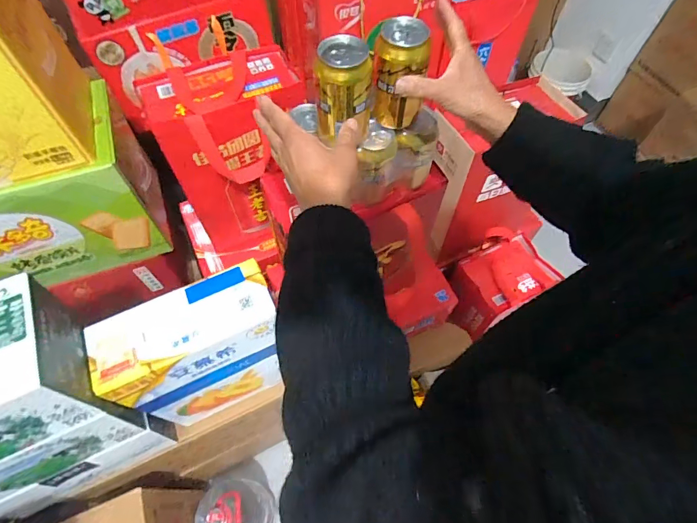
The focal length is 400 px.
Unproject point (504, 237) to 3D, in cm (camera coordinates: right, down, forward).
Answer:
(44.5, -6.9, 113.9)

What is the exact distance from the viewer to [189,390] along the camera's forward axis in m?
0.69

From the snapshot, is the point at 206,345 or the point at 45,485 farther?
the point at 45,485

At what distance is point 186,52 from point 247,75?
11.65 inches

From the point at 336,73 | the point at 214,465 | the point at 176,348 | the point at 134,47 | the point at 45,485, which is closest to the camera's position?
the point at 336,73

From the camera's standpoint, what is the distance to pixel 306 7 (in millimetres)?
778

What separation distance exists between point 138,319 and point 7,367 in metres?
0.17

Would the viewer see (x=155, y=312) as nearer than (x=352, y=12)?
Yes

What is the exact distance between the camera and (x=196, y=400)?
73.7 centimetres

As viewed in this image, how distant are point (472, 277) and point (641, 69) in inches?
56.37

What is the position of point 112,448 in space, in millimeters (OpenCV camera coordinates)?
(-397, 315, 675)

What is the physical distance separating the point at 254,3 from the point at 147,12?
9.67 inches

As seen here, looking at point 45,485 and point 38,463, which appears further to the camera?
point 45,485

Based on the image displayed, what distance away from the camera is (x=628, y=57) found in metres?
1.80

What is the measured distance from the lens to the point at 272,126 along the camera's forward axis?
395mm

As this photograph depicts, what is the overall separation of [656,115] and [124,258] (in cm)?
230.7

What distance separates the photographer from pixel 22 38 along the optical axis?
1.787ft

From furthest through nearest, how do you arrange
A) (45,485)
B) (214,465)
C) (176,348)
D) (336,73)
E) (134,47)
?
1. (214,465)
2. (134,47)
3. (45,485)
4. (176,348)
5. (336,73)

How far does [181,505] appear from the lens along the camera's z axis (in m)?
0.90

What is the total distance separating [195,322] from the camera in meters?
0.59

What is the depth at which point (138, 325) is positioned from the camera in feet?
1.96

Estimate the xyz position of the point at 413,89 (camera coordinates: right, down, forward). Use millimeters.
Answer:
(69, -181, 421)

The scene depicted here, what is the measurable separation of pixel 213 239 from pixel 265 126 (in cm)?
66.5
